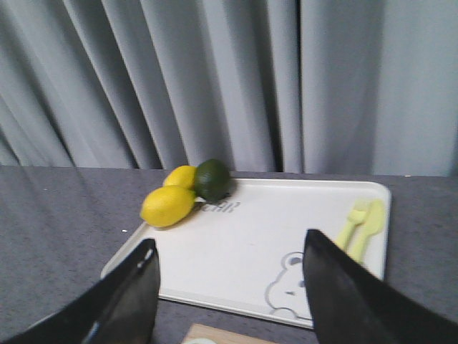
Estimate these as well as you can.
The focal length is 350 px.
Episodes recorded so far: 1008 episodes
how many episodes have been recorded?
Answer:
1008 episodes have been recorded so far.
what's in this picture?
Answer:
A wrist camera view of two dark gripper fingers over a dark surface, with a white board or tray holding yellow and dark green rounded items and pale yellow utensils, and grey curtains behind.
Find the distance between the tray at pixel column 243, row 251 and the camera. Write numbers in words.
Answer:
Fifty centimetres
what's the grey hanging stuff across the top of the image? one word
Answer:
Curtain
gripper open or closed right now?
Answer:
Open.
